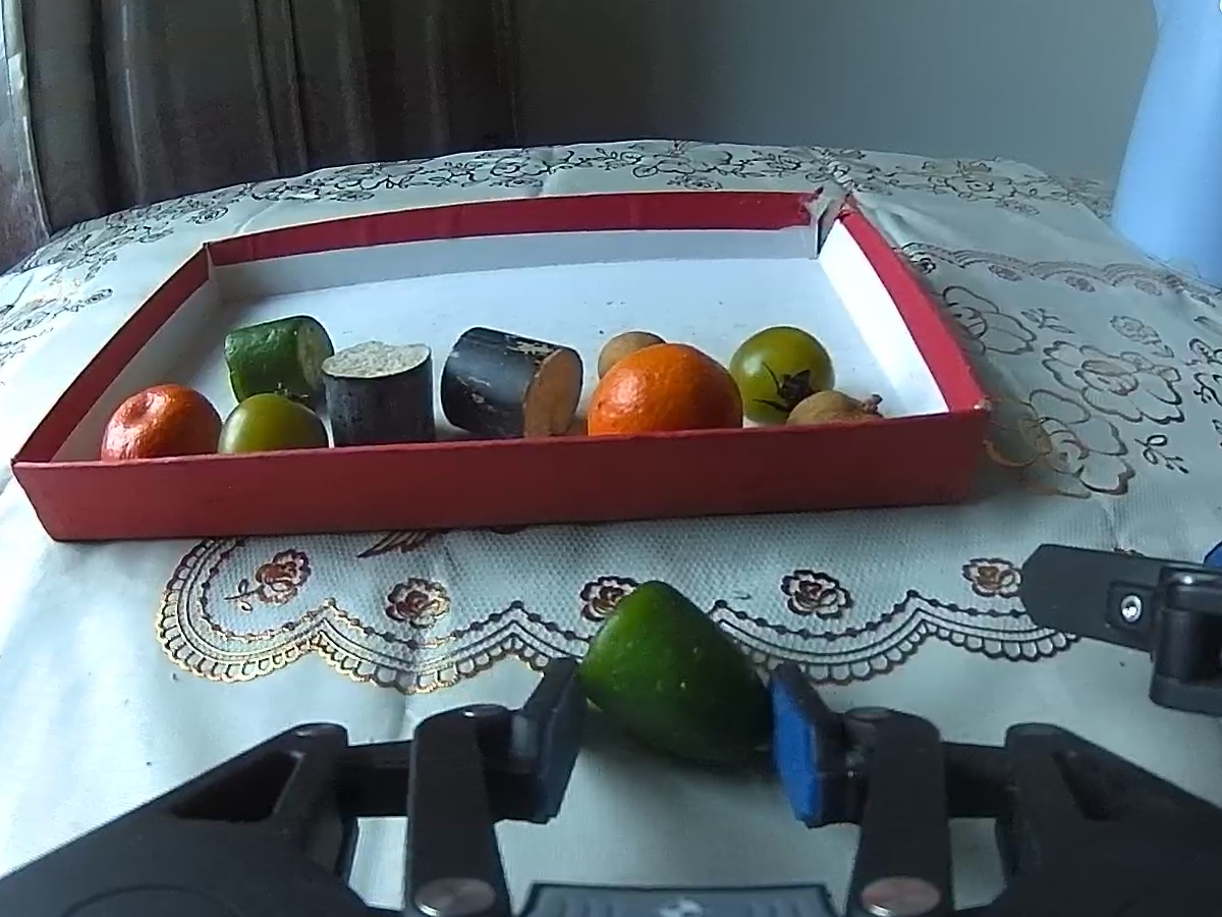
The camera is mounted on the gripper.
Estimate the green fruit located at (x=658, y=665)'s real width, not how big it looks in the image.
A) 5cm
B) 3cm
B
How much length does the green fruit located at (x=658, y=665) have?
A) 8cm
B) 4cm
B
how long the mandarin located at (x=663, y=389) is in centimetres? Round it.
4cm.
For the green fruit located at (x=658, y=665) and the tray, which is farther from the camera?
A) the tray
B) the green fruit
A
What distance separates the green fruit located at (x=658, y=665) from the mandarin located at (x=663, y=389)?
A) 8cm
B) 5cm
C) 3cm
A
I need to know which of the mandarin located at (x=663, y=389) and the kettle is farther from the camera.
A) the mandarin
B) the kettle
B
